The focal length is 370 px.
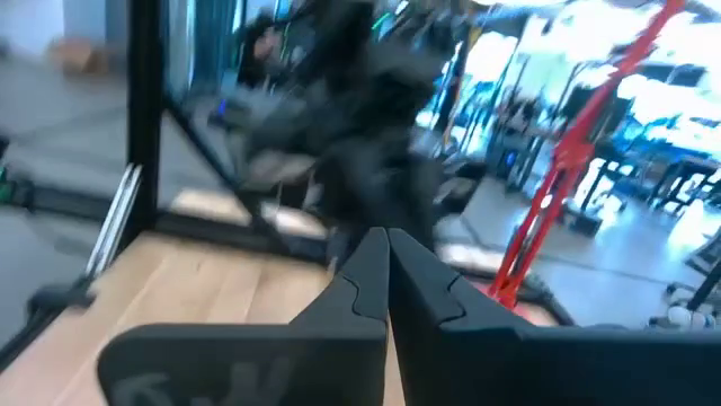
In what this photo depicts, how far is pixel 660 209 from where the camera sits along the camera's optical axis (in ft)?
14.558

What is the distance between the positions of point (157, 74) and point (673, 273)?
4526mm

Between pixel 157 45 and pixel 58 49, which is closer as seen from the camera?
pixel 157 45

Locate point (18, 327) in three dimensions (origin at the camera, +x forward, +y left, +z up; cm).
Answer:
(37.6, 35.0, -12.7)

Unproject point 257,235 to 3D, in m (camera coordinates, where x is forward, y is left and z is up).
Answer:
(0.619, 0.169, -0.051)

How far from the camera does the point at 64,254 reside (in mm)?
484

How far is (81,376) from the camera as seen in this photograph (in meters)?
0.346

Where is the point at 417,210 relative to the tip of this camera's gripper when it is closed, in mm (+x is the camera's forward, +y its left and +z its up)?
(117, -27, 15)

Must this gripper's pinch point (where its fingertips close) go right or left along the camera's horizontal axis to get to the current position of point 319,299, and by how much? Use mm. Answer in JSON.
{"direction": "left", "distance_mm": 17}

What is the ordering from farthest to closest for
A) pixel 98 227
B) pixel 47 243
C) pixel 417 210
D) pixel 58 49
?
1. pixel 58 49
2. pixel 98 227
3. pixel 47 243
4. pixel 417 210

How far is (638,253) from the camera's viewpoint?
12.431 ft

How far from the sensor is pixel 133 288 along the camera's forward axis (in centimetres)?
46.3

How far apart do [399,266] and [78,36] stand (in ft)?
19.248

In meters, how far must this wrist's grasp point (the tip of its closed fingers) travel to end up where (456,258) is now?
0.676

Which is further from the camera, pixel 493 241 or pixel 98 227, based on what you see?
pixel 493 241

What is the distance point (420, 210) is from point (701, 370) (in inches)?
7.60

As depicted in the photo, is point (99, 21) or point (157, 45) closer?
point (157, 45)

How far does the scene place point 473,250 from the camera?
822 millimetres

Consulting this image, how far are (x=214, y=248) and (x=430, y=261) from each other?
563 mm

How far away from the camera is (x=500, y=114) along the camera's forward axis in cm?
476.7

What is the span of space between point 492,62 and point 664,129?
7.101 feet

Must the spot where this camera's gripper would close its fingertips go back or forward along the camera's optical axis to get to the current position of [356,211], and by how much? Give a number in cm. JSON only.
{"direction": "forward", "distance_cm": 11.7}

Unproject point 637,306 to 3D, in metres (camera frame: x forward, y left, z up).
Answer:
(2.697, -2.086, -0.752)

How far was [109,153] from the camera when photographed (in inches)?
105.74

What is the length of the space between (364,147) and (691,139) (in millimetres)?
5654

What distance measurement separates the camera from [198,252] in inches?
22.28

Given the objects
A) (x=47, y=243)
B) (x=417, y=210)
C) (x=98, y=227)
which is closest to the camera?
(x=417, y=210)
